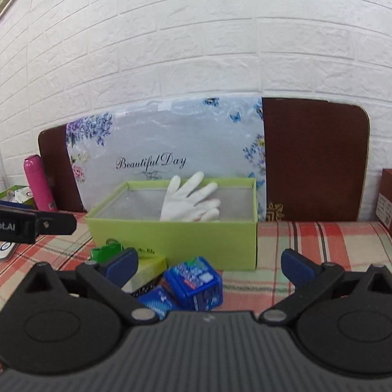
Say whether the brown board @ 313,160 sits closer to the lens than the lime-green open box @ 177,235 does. No.
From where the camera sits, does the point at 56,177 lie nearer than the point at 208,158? No.
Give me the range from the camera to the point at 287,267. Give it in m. 0.114 m.
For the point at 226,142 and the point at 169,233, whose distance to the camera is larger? The point at 226,142.
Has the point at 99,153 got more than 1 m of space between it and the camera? No.
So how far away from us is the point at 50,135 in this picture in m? 0.539 m.
